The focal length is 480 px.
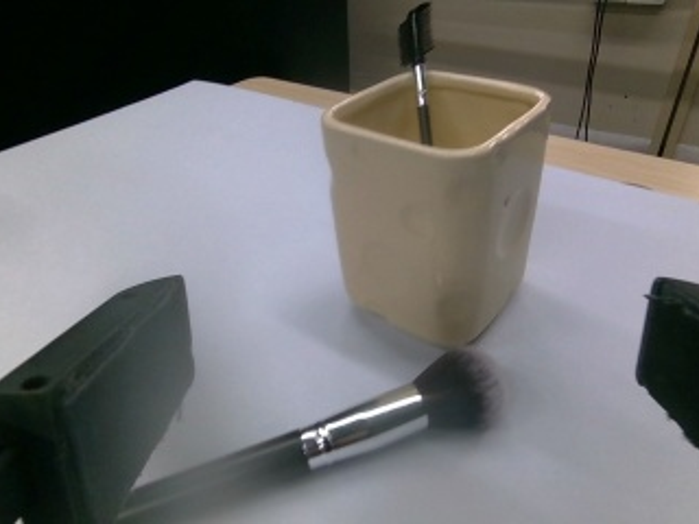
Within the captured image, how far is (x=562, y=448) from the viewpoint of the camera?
0.617 feet

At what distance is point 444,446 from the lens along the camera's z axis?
19.5 centimetres

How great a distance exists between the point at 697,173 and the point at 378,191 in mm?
337

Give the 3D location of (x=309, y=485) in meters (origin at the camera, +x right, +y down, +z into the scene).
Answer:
(-0.016, 0.089, 0.189)

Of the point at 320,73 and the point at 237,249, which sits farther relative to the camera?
the point at 320,73

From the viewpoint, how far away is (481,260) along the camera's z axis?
0.657 feet

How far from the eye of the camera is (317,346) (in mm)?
247

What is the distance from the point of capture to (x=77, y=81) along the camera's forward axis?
2.795 feet

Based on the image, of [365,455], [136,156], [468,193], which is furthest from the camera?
[136,156]

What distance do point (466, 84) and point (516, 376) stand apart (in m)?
0.14

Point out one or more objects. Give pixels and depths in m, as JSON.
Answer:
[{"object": "cream square cup", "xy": [433, 199], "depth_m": 0.179}, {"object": "small black brush", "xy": [416, 60], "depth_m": 0.234}, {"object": "black-handled makeup brush", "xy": [346, 433], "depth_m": 0.189}]

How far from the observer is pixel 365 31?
1605 millimetres

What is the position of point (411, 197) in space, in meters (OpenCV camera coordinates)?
(0.025, -0.025, 0.185)

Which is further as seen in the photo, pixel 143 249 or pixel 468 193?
pixel 143 249

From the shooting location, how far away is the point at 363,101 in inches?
8.78

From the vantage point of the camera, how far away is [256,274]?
299mm

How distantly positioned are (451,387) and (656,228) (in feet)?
0.66

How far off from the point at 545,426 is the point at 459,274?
0.243ft
